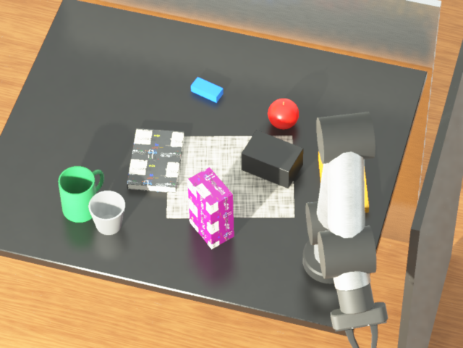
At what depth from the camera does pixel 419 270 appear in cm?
399.6

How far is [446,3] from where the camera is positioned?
5849mm

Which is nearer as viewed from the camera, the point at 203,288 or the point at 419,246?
the point at 419,246

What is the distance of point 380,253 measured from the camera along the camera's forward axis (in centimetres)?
525.5

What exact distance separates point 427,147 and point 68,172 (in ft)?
5.047

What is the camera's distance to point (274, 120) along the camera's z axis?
447.6 cm

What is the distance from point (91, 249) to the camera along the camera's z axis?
14.117 ft

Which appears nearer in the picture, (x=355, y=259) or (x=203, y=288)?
(x=355, y=259)

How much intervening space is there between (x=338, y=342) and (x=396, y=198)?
44.2cm

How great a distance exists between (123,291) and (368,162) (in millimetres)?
1052

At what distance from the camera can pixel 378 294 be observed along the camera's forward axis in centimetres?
516.7

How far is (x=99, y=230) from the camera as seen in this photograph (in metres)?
4.328

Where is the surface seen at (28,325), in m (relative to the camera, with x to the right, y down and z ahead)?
(-0.580, 0.431, 5.122)

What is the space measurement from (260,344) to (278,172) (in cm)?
85.6

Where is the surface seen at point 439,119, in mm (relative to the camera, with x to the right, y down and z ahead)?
(644, -169, 5556)

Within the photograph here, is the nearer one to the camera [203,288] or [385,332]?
[203,288]

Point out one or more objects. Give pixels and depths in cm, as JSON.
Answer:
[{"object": "box", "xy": [210, 207], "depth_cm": 416.4}, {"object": "block", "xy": [207, 89], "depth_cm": 457.0}]

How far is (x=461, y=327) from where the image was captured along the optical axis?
509.6 cm
